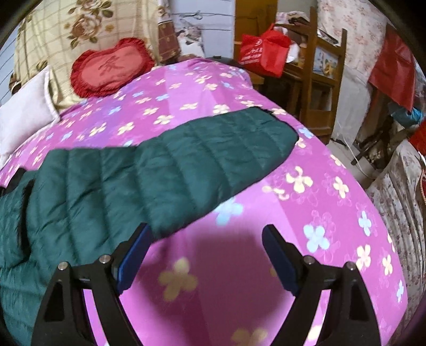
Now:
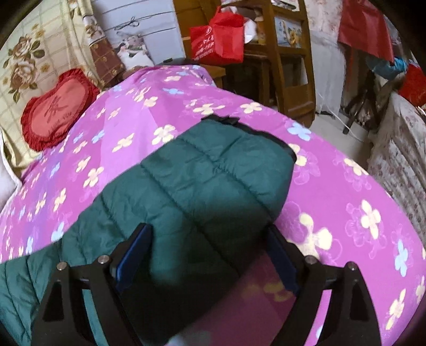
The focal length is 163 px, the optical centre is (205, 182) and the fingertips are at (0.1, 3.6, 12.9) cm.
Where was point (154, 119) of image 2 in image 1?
[214, 98]
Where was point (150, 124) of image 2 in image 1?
[211, 100]
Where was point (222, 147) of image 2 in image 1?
[262, 121]
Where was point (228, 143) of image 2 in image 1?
[265, 120]
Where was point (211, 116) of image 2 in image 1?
[255, 107]
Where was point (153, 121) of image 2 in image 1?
[213, 99]
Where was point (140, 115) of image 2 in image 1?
[203, 93]
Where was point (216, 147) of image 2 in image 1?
[259, 120]
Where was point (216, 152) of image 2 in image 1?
[258, 122]
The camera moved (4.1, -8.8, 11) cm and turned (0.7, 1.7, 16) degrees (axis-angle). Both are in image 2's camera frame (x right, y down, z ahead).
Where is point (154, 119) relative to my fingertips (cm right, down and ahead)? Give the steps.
In image 1: (214, 98)
Lens distortion: too large to triangulate
Estimated depth ~ 25.0 cm
Right of the camera ~ -8.6 cm
Down from the camera ~ -10.5 cm
From the fingertips = (right, down, depth) - fingertips = (-8.6, -10.5, 25.0) - (0.1, 3.6, 12.9) = (-8.7, -14.1, 12.1) cm
Is that point where the fingertips would close? no
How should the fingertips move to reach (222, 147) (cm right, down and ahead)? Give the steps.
In image 1: (262, 121)
Lens distortion: too large to triangulate
Estimated depth ~ 14.0 cm
Right of the camera = (x - centre x) * depth / focal length = (222 - 205) * 14.0 / 163 = 1.5 cm
Down from the camera = (y - centre y) * depth / focal length = (147 - 182) * 14.0 / 163 = -3.0 cm
From the fingertips = (right, down, depth) - fingertips = (1.5, -3.0, 14.0) - (0.1, 3.6, 12.9) = (1.4, -6.6, 1.1) cm
Is that point where the fingertips would close? no
